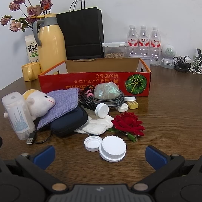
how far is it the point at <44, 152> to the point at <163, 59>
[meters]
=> 0.781 m
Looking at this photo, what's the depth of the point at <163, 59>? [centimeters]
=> 71.0 cm
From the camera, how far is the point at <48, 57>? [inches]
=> 23.7 in
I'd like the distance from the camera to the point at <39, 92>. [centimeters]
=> 29.3 cm
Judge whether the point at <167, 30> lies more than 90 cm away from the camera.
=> No
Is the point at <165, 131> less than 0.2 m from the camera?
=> No
